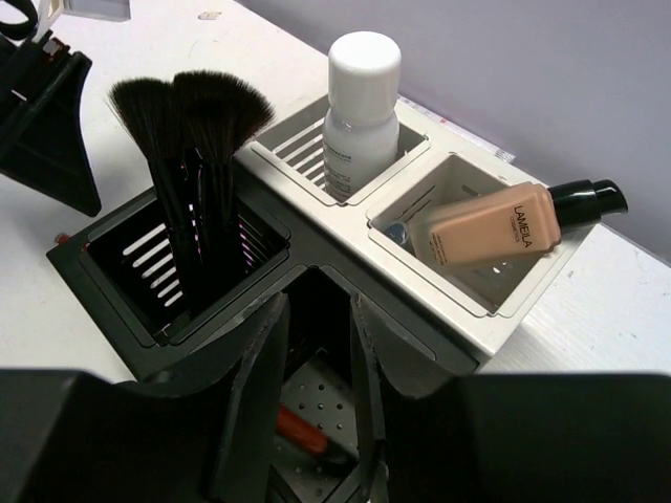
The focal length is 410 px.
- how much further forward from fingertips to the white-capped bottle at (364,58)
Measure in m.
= 0.114
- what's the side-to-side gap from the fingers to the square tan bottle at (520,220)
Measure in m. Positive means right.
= +0.093
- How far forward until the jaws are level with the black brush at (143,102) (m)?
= 0.100
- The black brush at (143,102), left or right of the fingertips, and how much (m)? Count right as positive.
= -0.088
